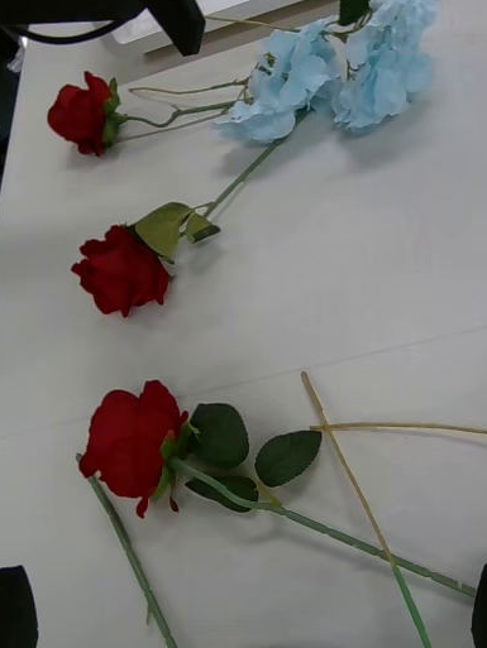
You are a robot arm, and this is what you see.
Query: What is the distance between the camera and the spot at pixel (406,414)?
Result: 35.6 centimeters
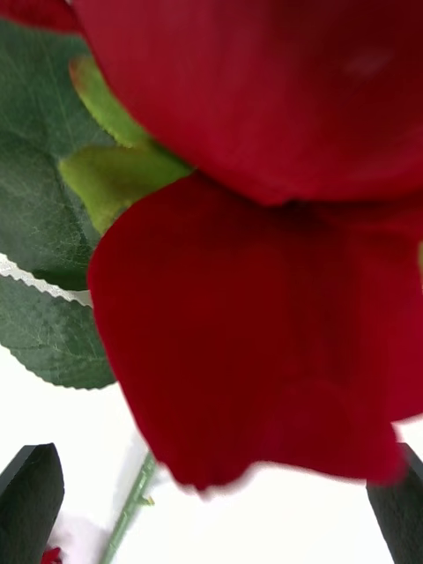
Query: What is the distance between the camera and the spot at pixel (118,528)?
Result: 16.3 centimeters
